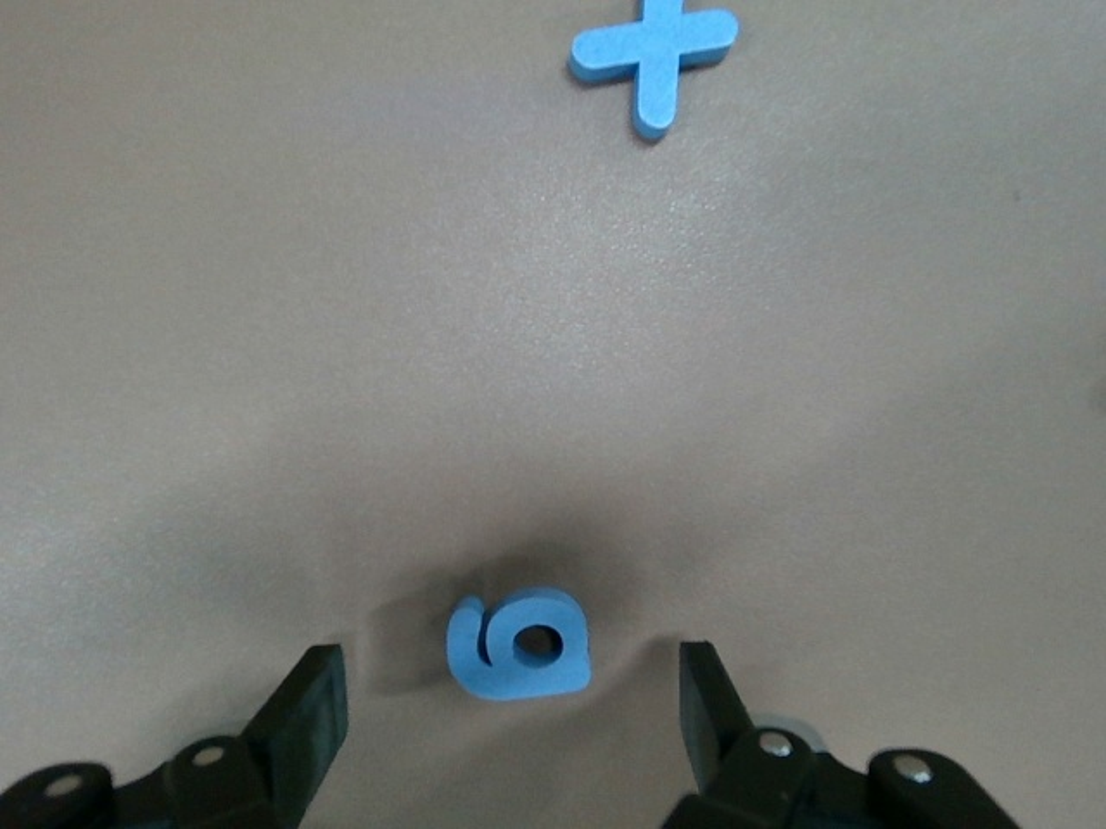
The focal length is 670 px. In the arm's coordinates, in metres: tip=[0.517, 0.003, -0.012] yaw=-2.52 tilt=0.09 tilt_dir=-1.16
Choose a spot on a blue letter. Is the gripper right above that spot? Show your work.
Blue letter: pixel (521, 648)
Going straight down, the gripper lands at: (512, 660)
Offset right in the image ≈ 0.002 m
Offset up in the image ≈ 0.005 m
Image right, in the arm's axes = (cos(yaw), sin(yaw)) = (cos(-2.52), sin(-2.52)) = (-0.813, -0.582)
Image up, in the arm's axes = (-sin(yaw), cos(yaw)) = (0.582, -0.813)
Move = offset right * image right + offset up * image up = 0.002 * (-0.813, -0.582) + 0.005 * (0.582, -0.813) = (0.001, -0.005) m
New position = tip + move = (0.517, 0.003) + (0.001, -0.005) = (0.518, -0.002) m
Length of the move = sqrt(0.001^2 + (-0.005)^2) = 0.005 m
Lined up (within 0.02 m)? 0.005 < 0.02, so yes
